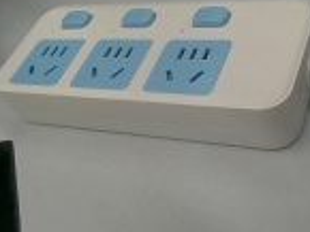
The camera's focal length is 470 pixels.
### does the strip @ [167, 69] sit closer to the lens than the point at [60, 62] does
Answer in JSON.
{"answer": true}

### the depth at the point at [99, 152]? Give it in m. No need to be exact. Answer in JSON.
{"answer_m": 0.24}

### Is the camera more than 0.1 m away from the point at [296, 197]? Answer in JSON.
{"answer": true}

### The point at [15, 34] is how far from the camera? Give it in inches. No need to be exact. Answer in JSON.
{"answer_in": 14}

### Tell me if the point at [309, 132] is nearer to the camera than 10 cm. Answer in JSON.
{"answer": false}

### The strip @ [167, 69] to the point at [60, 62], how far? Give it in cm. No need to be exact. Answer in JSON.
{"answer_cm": 6}

